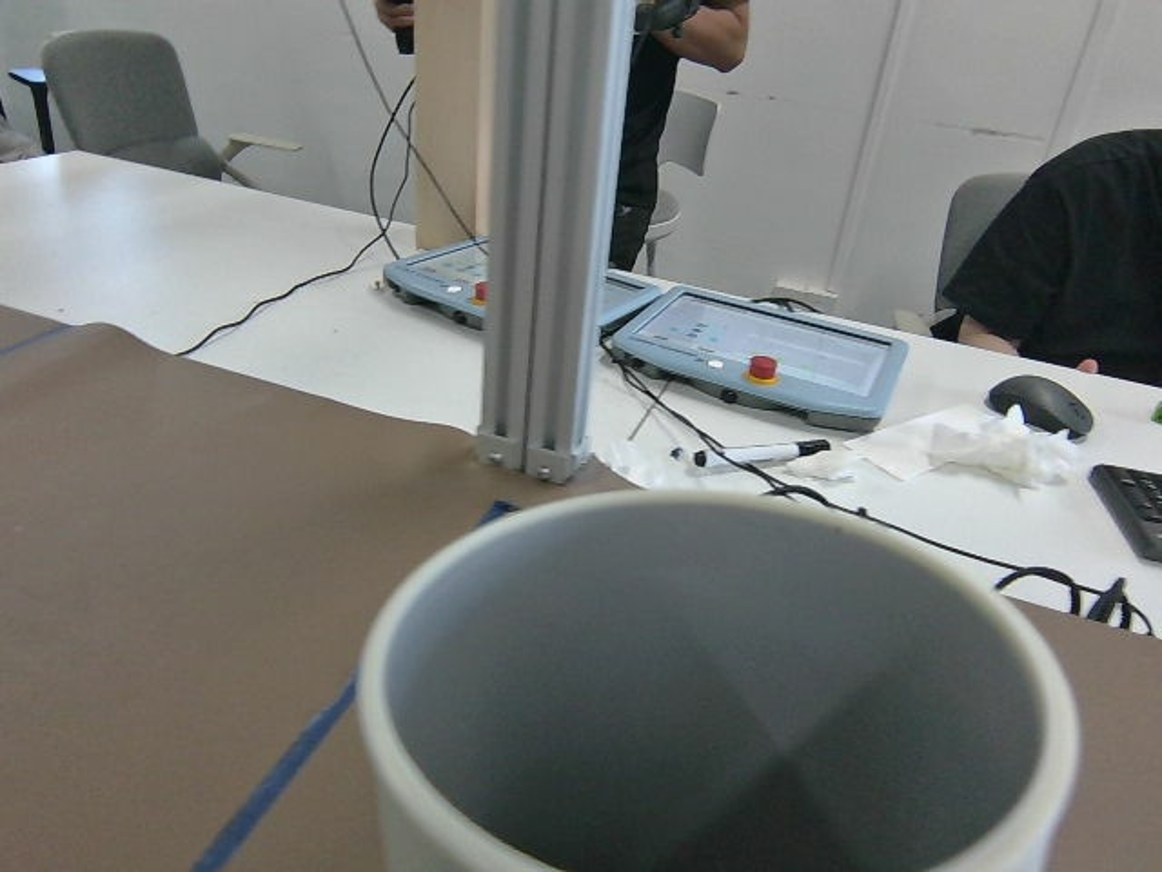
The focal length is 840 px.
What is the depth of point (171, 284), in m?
1.02
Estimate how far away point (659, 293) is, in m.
1.05
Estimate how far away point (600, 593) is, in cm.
14.0
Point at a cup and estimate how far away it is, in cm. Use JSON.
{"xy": [667, 682], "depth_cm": 14.6}
